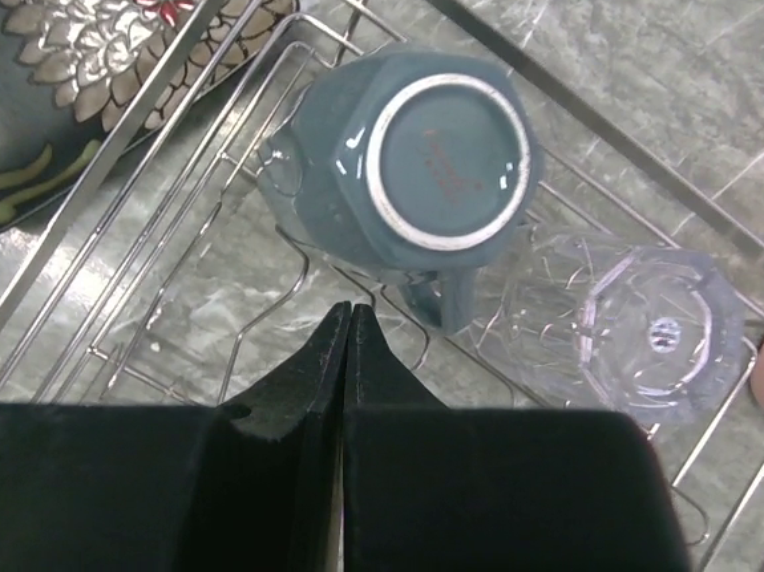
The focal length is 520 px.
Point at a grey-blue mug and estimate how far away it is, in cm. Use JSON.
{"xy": [403, 163], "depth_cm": 13.6}
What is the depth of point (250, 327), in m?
0.276
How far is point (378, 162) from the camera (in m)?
0.134
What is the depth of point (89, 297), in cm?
26.3
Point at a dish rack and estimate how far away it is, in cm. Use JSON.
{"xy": [205, 199], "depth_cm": 26.8}
